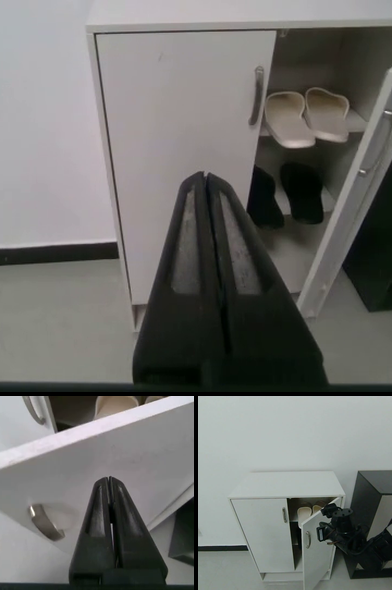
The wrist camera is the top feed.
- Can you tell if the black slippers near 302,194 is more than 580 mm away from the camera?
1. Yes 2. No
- 1.
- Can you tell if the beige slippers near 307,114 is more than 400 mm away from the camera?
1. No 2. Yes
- 2.
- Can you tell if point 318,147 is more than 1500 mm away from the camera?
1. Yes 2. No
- 2.
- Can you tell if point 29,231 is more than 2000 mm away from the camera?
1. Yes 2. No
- 2.
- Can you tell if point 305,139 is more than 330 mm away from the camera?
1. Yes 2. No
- 1.
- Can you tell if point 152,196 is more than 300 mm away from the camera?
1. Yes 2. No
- 1.
